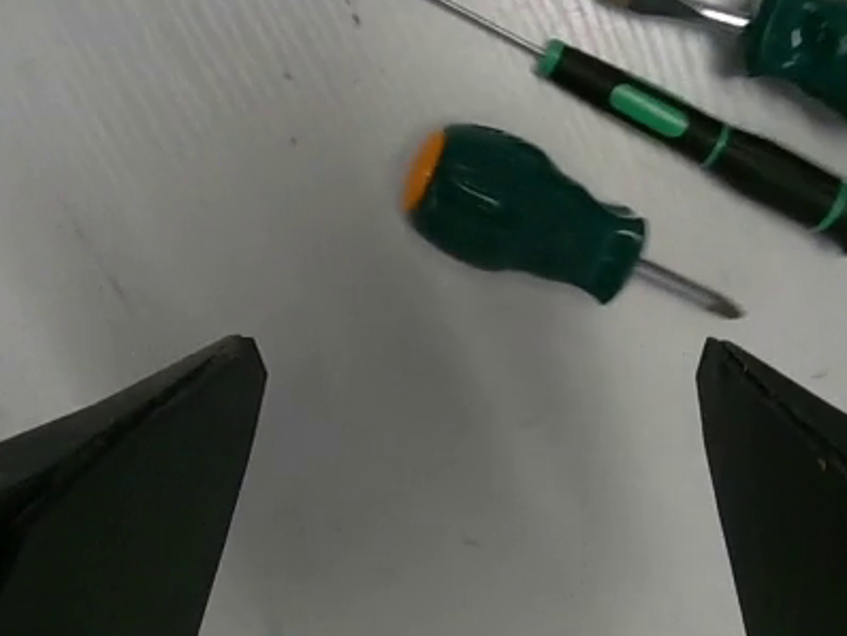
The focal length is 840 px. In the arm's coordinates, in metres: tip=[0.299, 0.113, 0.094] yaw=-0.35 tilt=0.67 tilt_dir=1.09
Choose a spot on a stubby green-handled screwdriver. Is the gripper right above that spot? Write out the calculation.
Stubby green-handled screwdriver: pixel (485, 197)
Going straight down, the gripper lands at: (458, 259)
Error right in the picture ~ 0.006 m
Error up in the picture ~ 0.021 m
Picture right, in the arm's axes = (cos(yaw), sin(yaw)) = (cos(-0.35), sin(-0.35)) = (0.939, -0.343)
Picture up, in the arm's axes = (-sin(yaw), cos(yaw)) = (0.343, 0.939)
Move = error right * picture right + error up * picture up = 0.006 * (0.939, -0.343) + 0.021 * (0.343, 0.939) = (0.013, 0.018) m
New position = tip + move = (0.299, 0.113) + (0.013, 0.018) = (0.312, 0.131) m
Length of the move = sqrt(0.013**2 + 0.018**2) = 0.022 m
Lined up (within 0.02 m)? 0.022 >= 0.02, so no
